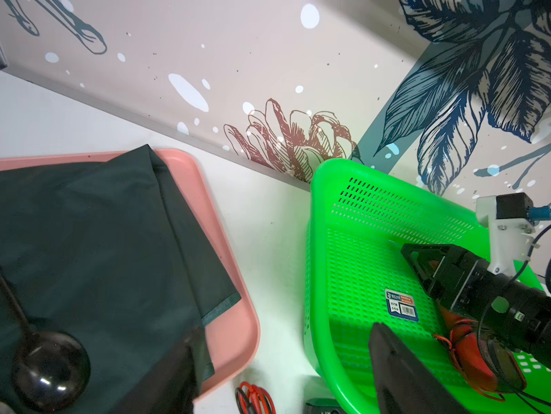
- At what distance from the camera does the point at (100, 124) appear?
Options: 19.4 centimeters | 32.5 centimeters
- 32.5 centimeters
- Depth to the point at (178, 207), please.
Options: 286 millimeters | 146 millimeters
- 286 millimeters
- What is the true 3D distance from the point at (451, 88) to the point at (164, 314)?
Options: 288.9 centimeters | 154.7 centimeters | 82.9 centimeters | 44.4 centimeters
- 44.4 centimeters
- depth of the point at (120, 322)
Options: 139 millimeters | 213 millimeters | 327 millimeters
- 213 millimeters
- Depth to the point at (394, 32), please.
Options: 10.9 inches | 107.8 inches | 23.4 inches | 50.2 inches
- 10.9 inches
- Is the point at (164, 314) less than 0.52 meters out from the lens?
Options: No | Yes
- Yes
